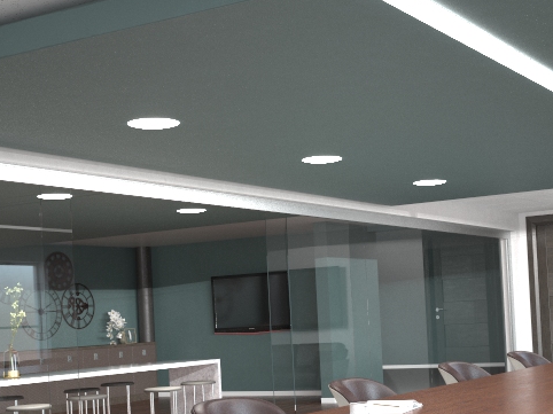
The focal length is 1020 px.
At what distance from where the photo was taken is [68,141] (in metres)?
5.45

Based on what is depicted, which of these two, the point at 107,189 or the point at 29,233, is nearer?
the point at 29,233

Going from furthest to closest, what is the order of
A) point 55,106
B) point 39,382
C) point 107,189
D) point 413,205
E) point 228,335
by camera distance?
point 228,335 → point 413,205 → point 107,189 → point 39,382 → point 55,106

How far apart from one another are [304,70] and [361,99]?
24.8 inches

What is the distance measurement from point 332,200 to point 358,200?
0.32 m

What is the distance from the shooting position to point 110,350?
1407 cm

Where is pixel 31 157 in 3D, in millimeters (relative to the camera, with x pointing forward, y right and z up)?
(5737, -1332, 262)

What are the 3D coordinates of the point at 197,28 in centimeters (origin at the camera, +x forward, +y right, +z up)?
(347, -26, 59)

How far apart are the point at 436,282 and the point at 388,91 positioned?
5.98 m

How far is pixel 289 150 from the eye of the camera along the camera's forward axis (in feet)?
19.7

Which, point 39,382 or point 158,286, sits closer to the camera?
point 39,382

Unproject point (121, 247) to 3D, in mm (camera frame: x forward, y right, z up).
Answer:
(15078, -2256, -598)

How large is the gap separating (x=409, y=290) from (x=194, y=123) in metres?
5.05

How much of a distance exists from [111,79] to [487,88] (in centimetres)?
163

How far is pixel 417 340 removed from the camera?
32.0 feet

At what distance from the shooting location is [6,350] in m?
5.54

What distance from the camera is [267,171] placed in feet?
22.3

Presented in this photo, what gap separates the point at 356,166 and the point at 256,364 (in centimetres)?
788

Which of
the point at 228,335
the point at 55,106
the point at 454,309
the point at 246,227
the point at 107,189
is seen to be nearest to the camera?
the point at 55,106

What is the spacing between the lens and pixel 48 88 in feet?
14.0

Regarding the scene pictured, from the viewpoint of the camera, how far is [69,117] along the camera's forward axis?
15.9ft

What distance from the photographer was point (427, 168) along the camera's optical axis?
6.92 metres

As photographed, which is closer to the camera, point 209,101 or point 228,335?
point 209,101
